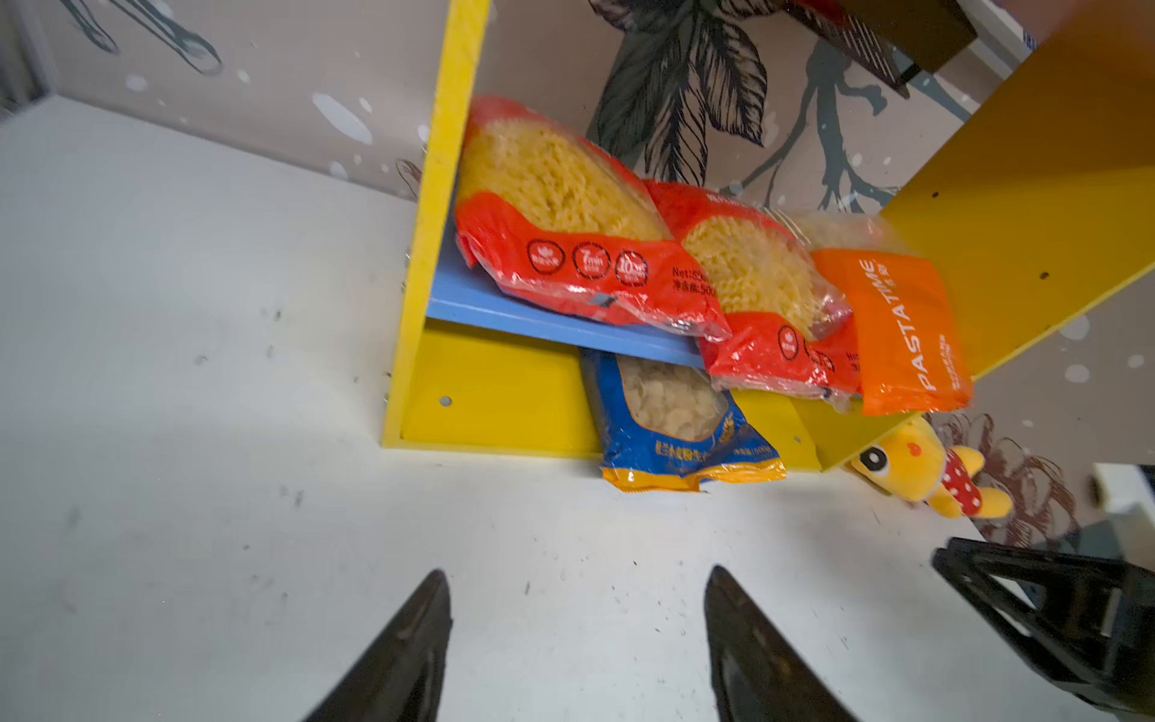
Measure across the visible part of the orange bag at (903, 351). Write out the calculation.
Actual span ≈ 15.3 cm
Edge pixels: (871, 250), (923, 410)
Span in pixels = √((923 - 871)² + (410 - 250)²) = 168 px
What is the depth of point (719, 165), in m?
0.59
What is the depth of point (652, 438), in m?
0.34
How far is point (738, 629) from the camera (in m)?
0.07
